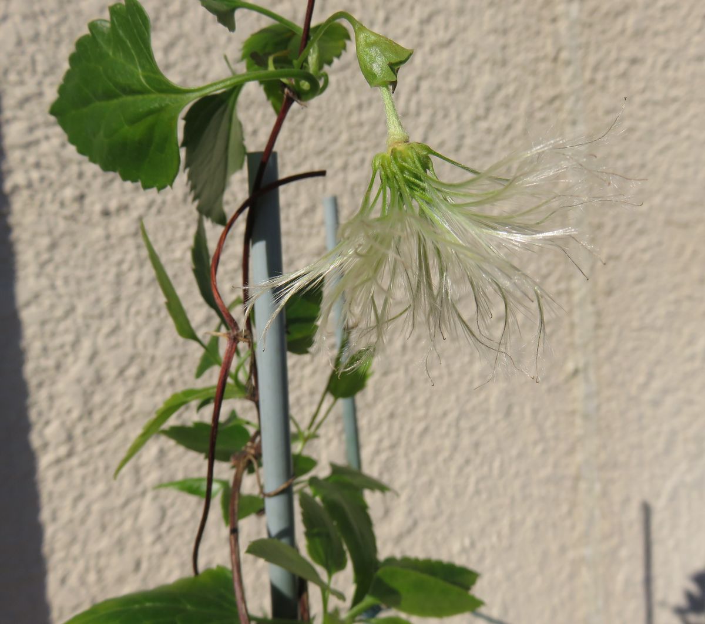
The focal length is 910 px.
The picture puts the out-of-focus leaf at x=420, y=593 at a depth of 31.9 centimeters.
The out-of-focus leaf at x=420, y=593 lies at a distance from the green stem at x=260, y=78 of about 18.2 centimeters.
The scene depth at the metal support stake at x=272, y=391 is 28.8 centimeters.
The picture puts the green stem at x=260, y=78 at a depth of 25.8 centimeters.
